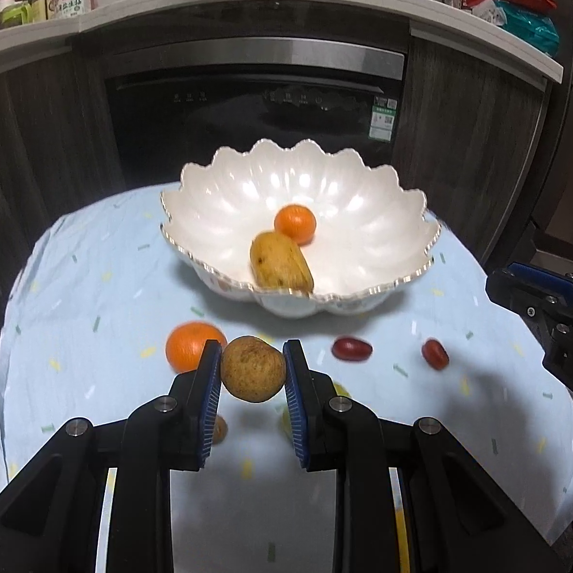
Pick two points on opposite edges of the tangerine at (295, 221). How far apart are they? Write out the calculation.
Physical size ~ 4.5 cm
Edges: (278, 210), (314, 234)
Apparent size = sqrt((314 - 278)**2 + (234 - 210)**2) = 43 px
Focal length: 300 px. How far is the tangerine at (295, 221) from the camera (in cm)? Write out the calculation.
Distance = focal length * physical size / apparent size = 300 * 4.5 / 43 = 31.4 cm
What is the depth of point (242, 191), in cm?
36.9
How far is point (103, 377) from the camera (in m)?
0.214
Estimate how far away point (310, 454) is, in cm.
6.1
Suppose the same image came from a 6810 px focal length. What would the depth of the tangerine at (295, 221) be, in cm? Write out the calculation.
Distance = focal length * physical size / apparent size = 6810 * 4.5 / 43 = 712.7 cm
